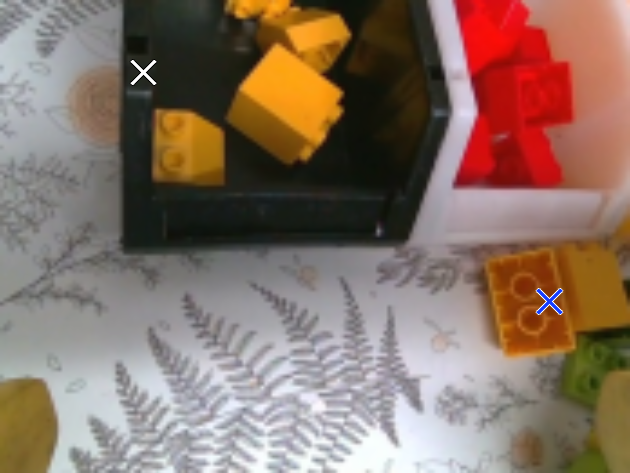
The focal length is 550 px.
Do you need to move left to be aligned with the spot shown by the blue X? no
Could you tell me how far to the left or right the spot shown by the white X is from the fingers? 56 millimetres to the left
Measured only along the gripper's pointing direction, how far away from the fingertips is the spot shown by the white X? 103 millimetres
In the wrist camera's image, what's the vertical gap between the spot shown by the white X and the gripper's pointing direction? 33 millimetres up
